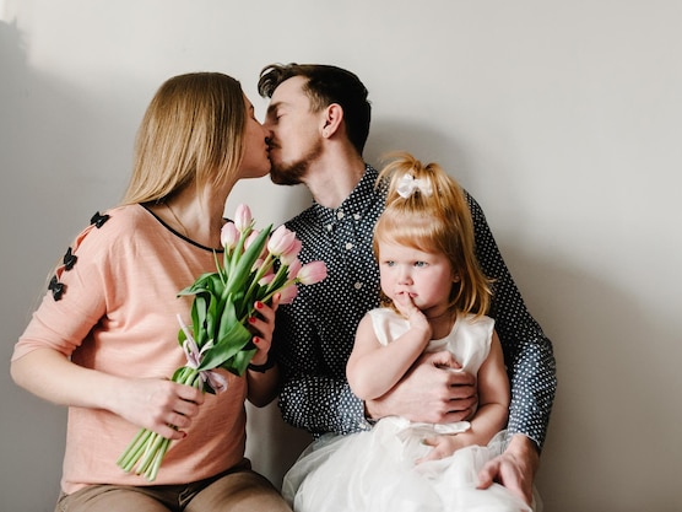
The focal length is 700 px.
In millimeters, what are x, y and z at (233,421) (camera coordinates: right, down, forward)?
(-246, 379, 1602)

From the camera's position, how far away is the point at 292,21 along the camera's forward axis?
1.97 m

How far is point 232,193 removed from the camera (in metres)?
1.98

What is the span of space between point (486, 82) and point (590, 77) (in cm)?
29

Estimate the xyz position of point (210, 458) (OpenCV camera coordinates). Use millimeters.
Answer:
(-287, 445, 1538)

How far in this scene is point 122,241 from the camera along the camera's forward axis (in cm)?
148

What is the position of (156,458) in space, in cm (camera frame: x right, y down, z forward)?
(-35, 38, 132)

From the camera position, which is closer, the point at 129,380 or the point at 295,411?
the point at 129,380

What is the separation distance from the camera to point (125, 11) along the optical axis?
6.30 feet

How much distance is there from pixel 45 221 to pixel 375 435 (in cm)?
105

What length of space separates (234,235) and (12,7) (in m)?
1.06

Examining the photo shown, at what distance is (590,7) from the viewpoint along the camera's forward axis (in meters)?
1.96

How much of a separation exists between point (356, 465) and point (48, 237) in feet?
3.37

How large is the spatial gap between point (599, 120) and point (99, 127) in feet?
4.49

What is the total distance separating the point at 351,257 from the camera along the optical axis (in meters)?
1.77

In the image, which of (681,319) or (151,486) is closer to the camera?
(151,486)

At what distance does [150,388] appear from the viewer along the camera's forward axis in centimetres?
132

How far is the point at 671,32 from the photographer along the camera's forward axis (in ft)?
6.34

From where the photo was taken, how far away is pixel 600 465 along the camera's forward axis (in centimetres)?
187

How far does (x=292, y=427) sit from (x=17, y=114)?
111cm
